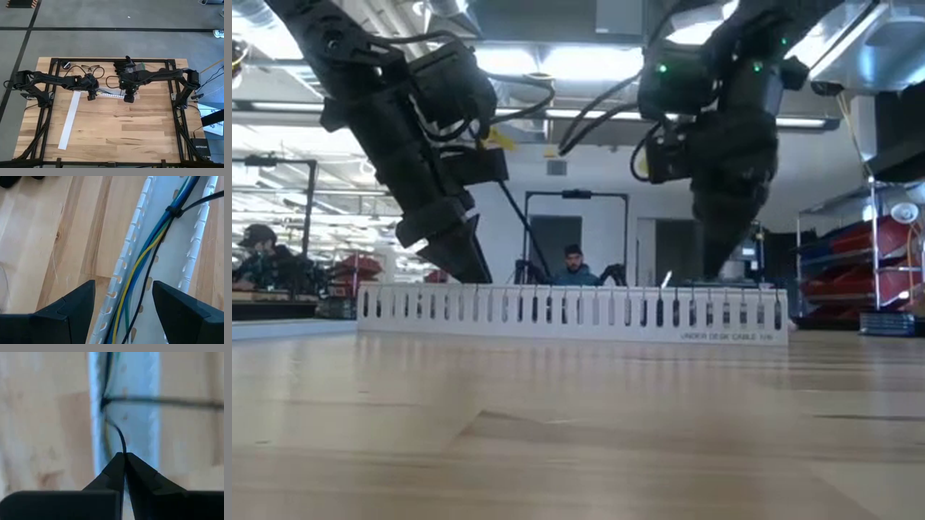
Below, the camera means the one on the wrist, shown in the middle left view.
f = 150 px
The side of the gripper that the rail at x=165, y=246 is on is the right.
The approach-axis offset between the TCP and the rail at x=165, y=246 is 5.6 cm.
